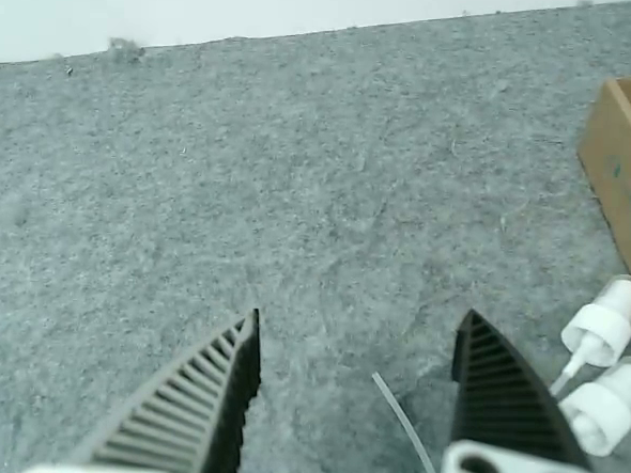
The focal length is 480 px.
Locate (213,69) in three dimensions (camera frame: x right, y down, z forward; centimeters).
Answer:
(-7.6, -12.5, 36.4)

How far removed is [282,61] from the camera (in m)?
0.362

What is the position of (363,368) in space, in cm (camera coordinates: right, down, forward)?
(2.1, 5.9, 21.2)

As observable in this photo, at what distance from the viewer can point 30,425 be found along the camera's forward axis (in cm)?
21.4

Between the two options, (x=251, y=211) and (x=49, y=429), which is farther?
(x=251, y=211)

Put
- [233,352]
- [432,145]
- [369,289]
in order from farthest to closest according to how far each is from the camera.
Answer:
1. [432,145]
2. [369,289]
3. [233,352]

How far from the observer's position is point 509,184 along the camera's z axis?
0.264 m

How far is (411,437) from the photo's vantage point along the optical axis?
0.192m

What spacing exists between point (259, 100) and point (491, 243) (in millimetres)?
183

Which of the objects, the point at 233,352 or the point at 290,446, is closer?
the point at 233,352

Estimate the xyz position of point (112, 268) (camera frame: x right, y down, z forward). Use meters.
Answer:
(-0.109, 0.017, 0.258)

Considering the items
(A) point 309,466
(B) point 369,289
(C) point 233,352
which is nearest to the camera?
(C) point 233,352

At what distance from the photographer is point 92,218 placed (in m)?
0.282

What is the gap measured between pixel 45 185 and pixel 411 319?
23.9 cm

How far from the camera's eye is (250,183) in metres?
0.284

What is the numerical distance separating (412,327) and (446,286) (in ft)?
0.090

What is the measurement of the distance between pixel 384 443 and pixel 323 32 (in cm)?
30.9

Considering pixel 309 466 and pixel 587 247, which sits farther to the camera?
pixel 587 247

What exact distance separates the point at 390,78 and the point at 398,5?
0.100 metres

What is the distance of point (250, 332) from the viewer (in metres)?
0.116

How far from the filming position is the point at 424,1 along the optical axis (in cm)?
39.3

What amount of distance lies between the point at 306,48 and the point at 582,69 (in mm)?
191

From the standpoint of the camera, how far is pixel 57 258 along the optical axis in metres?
0.267
